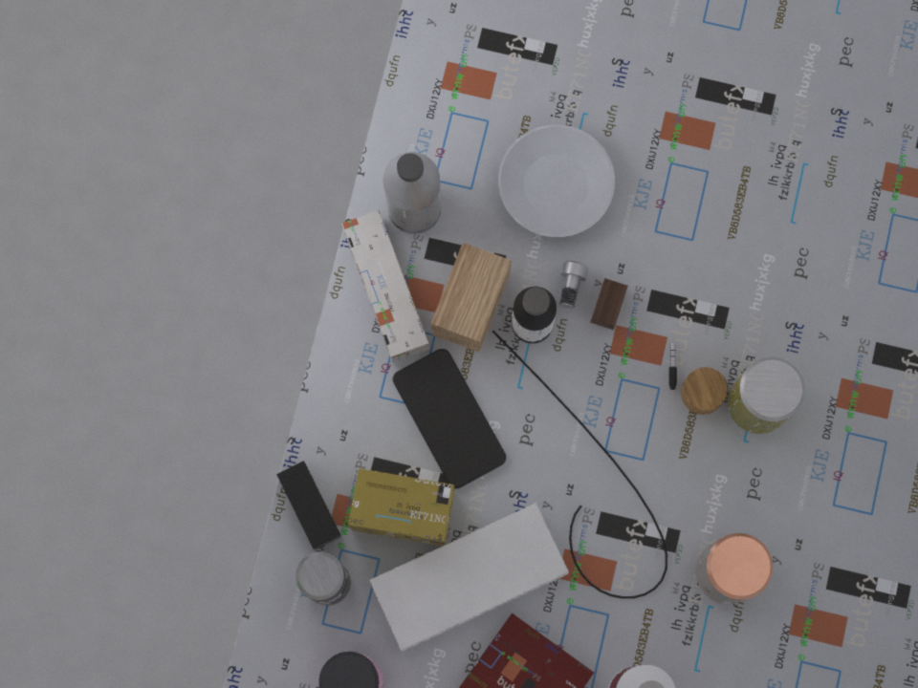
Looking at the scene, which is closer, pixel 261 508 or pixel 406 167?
pixel 406 167

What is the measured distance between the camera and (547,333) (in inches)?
86.09

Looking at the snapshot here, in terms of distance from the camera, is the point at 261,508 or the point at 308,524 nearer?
the point at 308,524

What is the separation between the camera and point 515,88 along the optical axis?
89.51 inches

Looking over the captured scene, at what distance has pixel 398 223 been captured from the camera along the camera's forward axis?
87.06 inches

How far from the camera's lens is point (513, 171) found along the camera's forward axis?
88.21 inches

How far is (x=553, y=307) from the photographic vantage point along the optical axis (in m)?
2.117

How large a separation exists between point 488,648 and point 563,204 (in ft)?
1.769

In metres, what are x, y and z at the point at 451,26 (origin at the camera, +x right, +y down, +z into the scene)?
(-0.009, -0.394, 2.289)

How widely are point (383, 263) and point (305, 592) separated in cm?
41.2

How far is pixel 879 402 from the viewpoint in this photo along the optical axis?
2198 mm

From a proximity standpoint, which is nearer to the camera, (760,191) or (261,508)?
(760,191)

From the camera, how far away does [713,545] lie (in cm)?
206.2

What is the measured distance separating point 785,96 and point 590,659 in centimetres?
72.6

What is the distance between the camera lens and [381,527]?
6.886ft

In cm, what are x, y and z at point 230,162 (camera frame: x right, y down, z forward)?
(-38.3, -30.4, 310.5)

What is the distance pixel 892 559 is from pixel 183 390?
4.288 feet

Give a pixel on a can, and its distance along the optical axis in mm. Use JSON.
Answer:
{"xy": [734, 569], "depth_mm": 2053}
